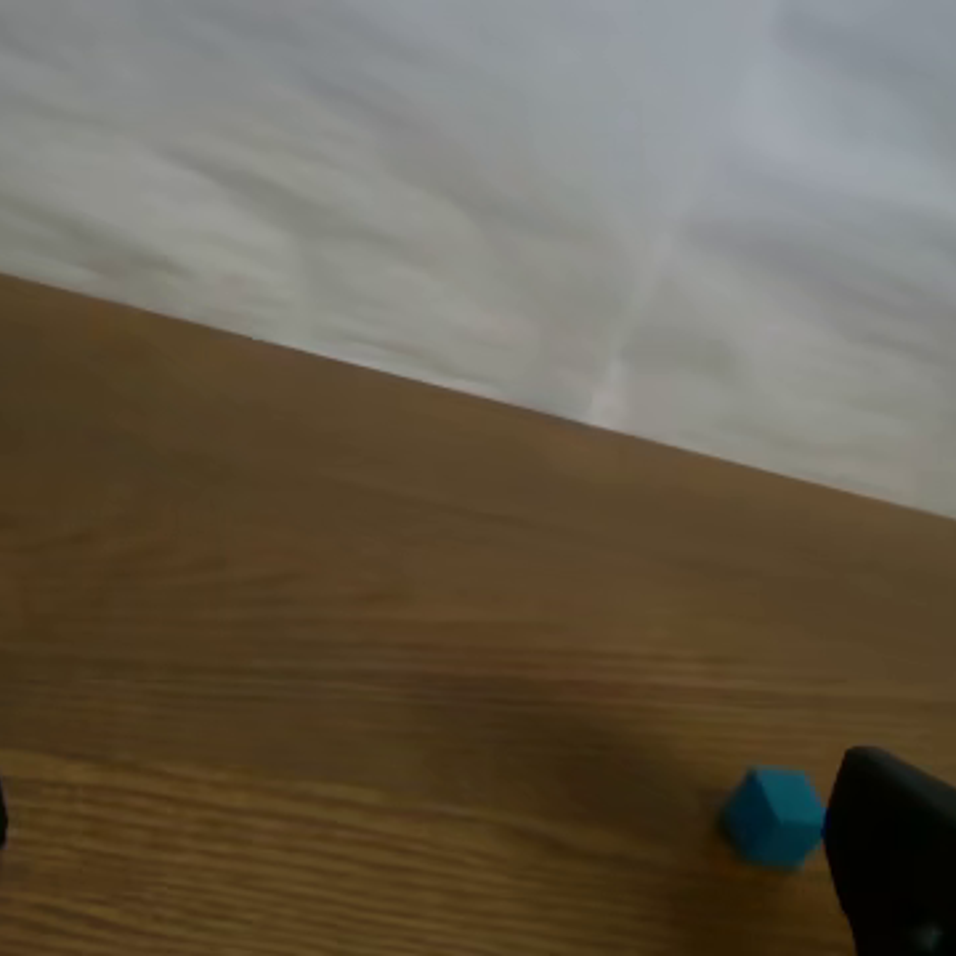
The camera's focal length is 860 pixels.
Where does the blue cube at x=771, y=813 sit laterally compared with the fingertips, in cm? Right: 13.3 centimeters.
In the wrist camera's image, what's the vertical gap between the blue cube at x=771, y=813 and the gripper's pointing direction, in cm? Down: 19.3 centimeters.
